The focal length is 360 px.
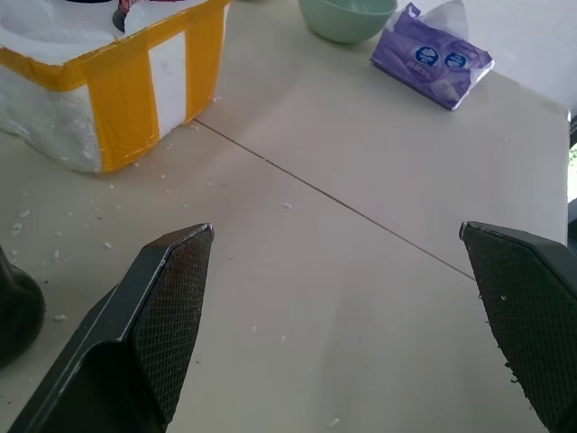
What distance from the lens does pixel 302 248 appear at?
285 millimetres

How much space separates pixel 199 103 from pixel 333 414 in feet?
0.860

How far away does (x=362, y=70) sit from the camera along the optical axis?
0.485m

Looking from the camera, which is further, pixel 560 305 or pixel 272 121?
pixel 272 121

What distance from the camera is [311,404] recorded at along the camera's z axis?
0.213 metres

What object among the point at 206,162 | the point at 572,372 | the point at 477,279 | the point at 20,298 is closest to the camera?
the point at 572,372

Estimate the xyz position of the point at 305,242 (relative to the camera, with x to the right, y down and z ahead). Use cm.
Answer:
(1.7, 2.1, 28.9)

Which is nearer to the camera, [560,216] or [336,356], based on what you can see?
[336,356]

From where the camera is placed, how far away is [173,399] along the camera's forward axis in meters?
0.069

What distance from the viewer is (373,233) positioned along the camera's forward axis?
1.032 ft

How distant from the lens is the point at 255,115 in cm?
36.9

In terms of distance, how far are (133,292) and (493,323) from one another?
3.19 inches

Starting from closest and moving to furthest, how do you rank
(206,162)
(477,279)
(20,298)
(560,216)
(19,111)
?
(477,279) < (20,298) < (19,111) < (206,162) < (560,216)

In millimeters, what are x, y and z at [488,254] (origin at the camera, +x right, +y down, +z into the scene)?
(51, 10, 87)

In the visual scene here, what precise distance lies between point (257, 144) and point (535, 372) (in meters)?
0.303

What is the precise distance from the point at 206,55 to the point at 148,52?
0.223 feet

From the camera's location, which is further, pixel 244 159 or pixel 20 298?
pixel 244 159

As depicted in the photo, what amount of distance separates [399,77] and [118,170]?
374 mm

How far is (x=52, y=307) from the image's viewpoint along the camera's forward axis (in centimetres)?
21.2

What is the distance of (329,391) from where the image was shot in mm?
220

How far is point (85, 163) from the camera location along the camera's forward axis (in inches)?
9.62

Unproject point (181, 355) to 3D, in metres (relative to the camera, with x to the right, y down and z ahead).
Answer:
(-0.021, 0.029, 0.074)

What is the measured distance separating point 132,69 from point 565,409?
0.810 feet
